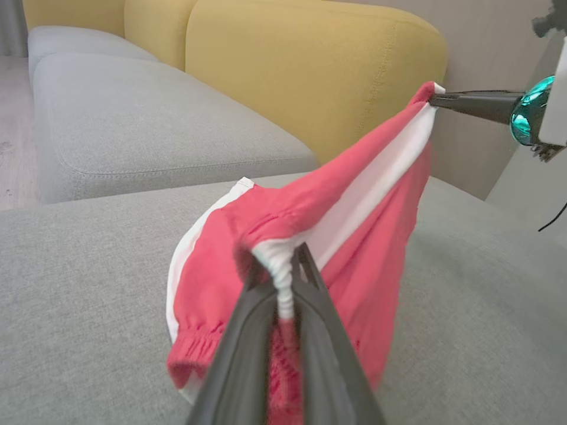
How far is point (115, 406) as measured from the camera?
14.7cm

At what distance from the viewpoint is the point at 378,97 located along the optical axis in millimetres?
673

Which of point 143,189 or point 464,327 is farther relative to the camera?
point 143,189

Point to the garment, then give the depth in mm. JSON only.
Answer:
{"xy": [331, 236], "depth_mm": 145}

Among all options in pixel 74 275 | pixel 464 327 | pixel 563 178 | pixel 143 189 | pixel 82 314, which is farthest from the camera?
pixel 563 178

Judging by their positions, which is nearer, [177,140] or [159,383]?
[159,383]

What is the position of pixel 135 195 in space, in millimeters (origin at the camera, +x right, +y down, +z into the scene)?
(-178, -20, 347)

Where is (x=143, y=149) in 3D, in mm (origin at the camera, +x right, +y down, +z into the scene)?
(-246, -111, 508)

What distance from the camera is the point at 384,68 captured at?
0.648 m

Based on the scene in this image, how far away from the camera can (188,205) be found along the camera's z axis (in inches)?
13.24

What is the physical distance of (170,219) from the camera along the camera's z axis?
0.992 feet

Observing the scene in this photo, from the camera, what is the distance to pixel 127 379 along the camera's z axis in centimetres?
16.0

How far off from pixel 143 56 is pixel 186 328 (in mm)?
1587

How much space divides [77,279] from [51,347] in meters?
0.059

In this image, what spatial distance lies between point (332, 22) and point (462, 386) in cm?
79.6

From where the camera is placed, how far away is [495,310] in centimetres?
28.5

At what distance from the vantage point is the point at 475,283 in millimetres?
312

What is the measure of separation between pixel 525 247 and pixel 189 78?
3.838 feet
